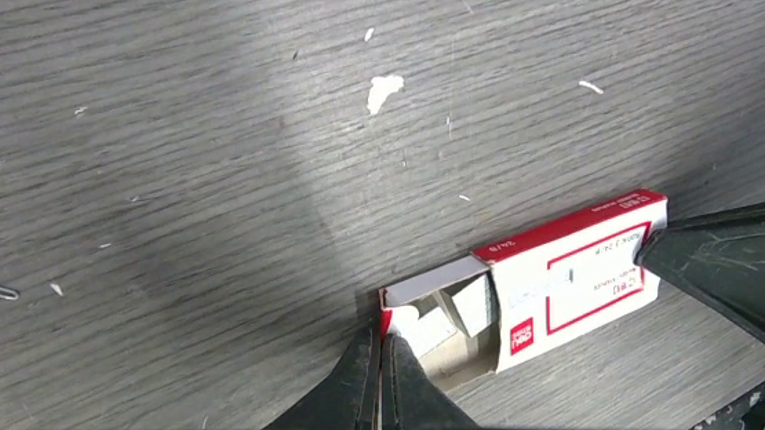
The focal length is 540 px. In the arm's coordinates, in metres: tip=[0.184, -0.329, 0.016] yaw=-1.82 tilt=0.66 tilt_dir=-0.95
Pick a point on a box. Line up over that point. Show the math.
Box: pixel (529, 292)
Where the gripper would land: (371, 337)
Error right in the picture ≈ 0.045 m
Error up in the picture ≈ 0.011 m
Picture right, in the arm's axes = (cos(yaw), sin(yaw)) = (cos(-1.82), sin(-1.82)) = (-0.247, -0.969)
Picture up, in the arm's axes = (-sin(yaw), cos(yaw)) = (0.969, -0.247)
Move = error right * picture right + error up * picture up = 0.045 * (-0.247, -0.969) + 0.011 * (0.969, -0.247) = (0.000, -0.046) m
New position = tip + move = (0.184, -0.329) + (0.000, -0.046) = (0.184, -0.375) m
Length of the move = sqrt(0.000^2 + (-0.046)^2) = 0.046 m
Lined up to begin with (within 0.02 m)? 0.046 >= 0.02, so no
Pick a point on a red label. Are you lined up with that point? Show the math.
Red label: pixel (520, 334)
Where the gripper would land: (371, 337)
Error right in the picture ≈ 0.043 m
Error up in the picture ≈ -0.002 m
Picture right, in the arm's axes = (cos(yaw), sin(yaw)) = (cos(-1.82), sin(-1.82)) = (-0.247, -0.969)
Picture up, in the arm's axes = (-sin(yaw), cos(yaw)) = (0.969, -0.247)
Move = error right * picture right + error up * picture up = 0.043 * (-0.247, -0.969) + (-0.002) * (0.969, -0.247) = (-0.013, -0.041) m
New position = tip + move = (0.184, -0.329) + (-0.013, -0.041) = (0.171, -0.370) m
Length of the move = sqrt((-0.013)^2 + (-0.041)^2) = 0.043 m
Lined up (within 0.02 m)? 0.043 >= 0.02, so no
